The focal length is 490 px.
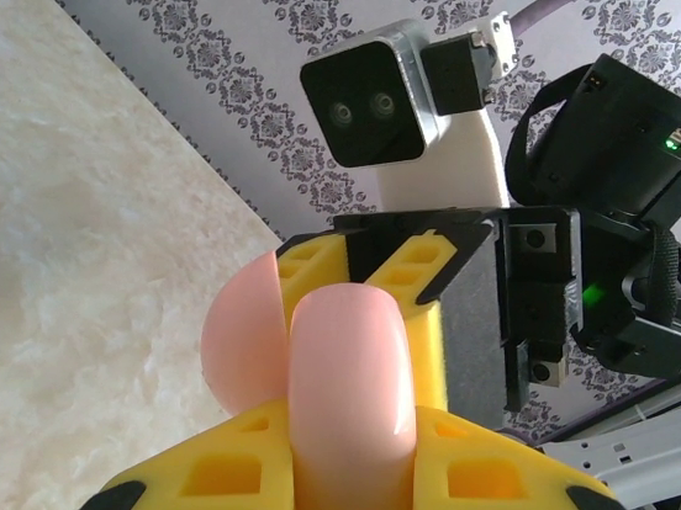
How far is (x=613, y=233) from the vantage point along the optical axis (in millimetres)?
213

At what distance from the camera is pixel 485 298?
0.132 meters

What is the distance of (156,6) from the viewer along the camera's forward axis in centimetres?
61.0

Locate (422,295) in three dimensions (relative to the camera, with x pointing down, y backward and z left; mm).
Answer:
(10, -115, -20)

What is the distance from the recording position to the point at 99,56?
22.08 inches

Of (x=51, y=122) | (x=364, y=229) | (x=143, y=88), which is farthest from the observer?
(x=143, y=88)

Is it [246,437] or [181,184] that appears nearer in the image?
[246,437]

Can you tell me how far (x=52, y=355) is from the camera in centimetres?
30.9

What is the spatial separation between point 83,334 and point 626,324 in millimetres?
330

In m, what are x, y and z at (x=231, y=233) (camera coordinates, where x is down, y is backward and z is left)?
(-0.024, -0.553, 0.123)

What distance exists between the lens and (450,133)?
0.570 ft

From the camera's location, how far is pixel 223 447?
7.2cm

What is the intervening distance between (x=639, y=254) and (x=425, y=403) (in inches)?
6.41

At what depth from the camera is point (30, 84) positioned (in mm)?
443

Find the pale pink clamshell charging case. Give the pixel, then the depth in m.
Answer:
(348, 413), 0.069 m

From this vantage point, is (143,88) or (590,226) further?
(143,88)

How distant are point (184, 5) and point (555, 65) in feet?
1.502

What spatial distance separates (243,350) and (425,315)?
0.040 metres
